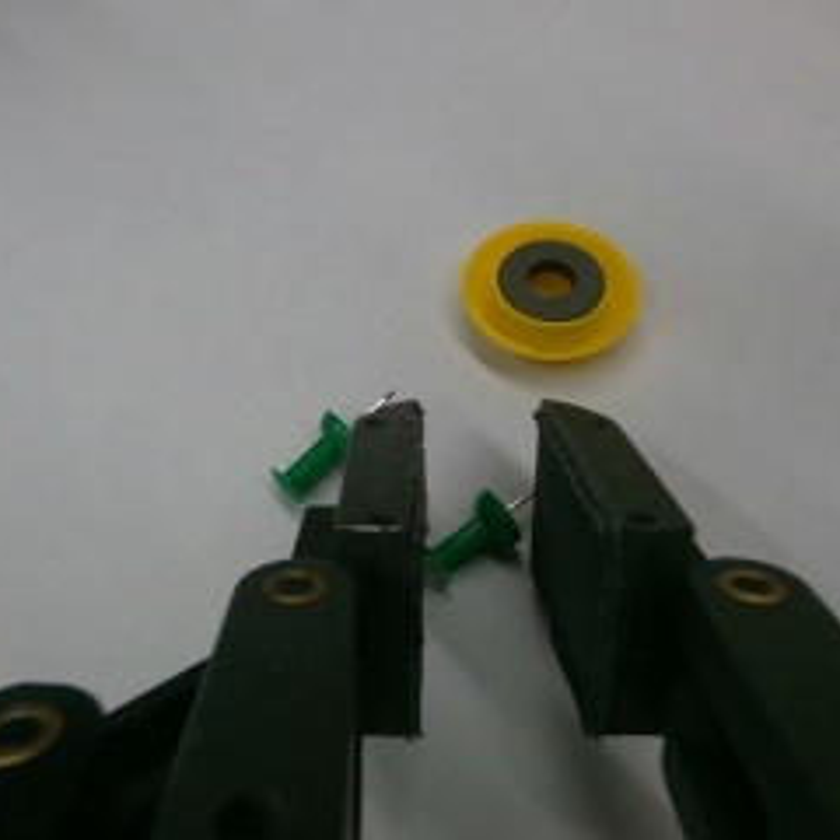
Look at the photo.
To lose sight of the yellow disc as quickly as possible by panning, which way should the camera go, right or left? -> left
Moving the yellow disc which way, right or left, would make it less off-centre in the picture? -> left
